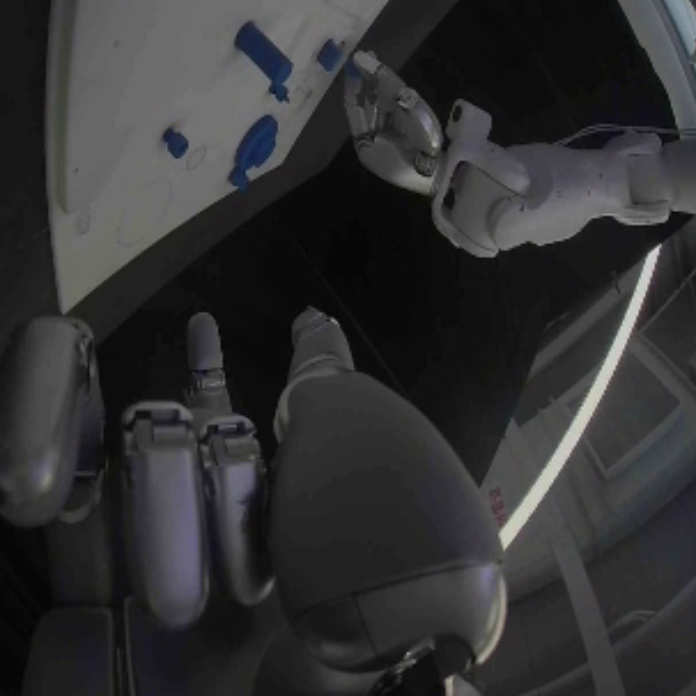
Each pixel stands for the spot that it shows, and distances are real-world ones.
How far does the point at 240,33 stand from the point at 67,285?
186 mm

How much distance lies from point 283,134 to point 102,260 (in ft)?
0.819

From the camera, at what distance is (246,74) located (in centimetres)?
19.0

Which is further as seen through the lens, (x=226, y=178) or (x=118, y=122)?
(x=226, y=178)

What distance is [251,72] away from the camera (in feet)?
0.636

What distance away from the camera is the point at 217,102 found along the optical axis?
185 mm

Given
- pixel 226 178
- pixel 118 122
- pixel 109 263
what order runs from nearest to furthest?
1. pixel 118 122
2. pixel 109 263
3. pixel 226 178

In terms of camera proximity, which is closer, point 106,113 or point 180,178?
point 106,113

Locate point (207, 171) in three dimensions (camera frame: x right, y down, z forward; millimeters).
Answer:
(-124, -135, 253)

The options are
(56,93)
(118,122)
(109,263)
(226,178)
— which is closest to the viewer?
(56,93)

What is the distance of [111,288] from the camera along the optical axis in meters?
0.233

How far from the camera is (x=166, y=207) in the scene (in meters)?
0.229

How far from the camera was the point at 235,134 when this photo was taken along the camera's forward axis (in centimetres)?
24.7

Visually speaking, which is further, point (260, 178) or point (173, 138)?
point (260, 178)

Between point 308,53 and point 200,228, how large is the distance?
0.207 metres

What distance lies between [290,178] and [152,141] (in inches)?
16.49

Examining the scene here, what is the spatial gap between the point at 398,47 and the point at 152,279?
506 millimetres

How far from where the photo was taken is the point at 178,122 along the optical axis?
0.164m

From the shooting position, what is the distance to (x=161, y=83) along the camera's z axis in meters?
0.128

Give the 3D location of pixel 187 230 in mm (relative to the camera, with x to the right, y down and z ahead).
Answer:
(-178, -111, 313)

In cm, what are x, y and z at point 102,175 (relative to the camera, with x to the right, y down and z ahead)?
(-13.3, -8.3, 12.9)

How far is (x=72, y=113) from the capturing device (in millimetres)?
88

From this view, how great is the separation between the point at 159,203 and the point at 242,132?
9.6cm
